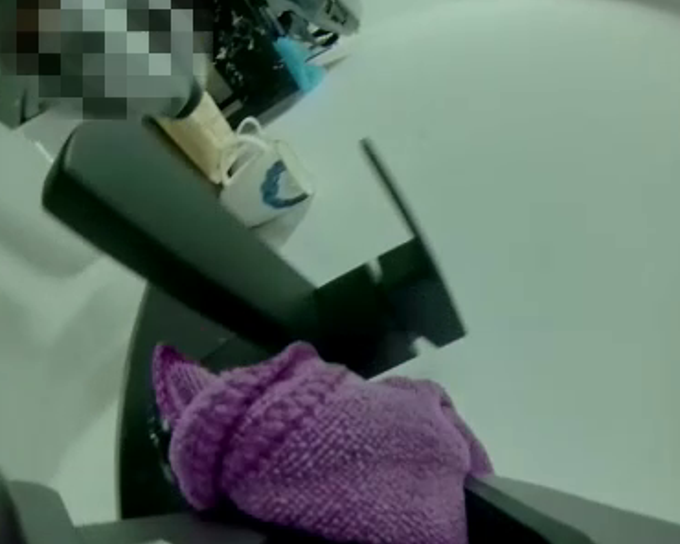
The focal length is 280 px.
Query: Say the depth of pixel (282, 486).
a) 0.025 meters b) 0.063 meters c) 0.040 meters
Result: b)
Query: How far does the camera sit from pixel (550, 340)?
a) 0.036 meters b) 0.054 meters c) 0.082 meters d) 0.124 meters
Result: d)
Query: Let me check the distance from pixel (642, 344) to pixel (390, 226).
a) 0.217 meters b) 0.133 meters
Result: a)
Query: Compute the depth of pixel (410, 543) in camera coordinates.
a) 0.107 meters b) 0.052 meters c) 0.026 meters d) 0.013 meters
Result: b)
